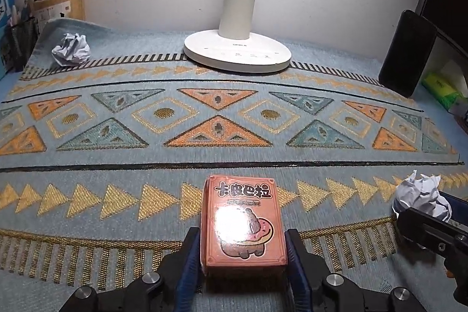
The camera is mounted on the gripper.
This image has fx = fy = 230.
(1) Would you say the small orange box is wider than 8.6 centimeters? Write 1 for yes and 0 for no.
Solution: 0
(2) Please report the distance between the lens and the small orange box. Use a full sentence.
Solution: By my estimate, the small orange box is 11.0 centimeters from the camera.
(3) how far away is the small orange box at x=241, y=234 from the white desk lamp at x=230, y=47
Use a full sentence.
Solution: The actual distance between the white desk lamp at x=230, y=47 and the small orange box at x=241, y=234 is close to 26.5 centimeters.
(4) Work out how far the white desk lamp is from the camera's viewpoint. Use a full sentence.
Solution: Looking through the camera, the white desk lamp is about 28.2 centimeters away.
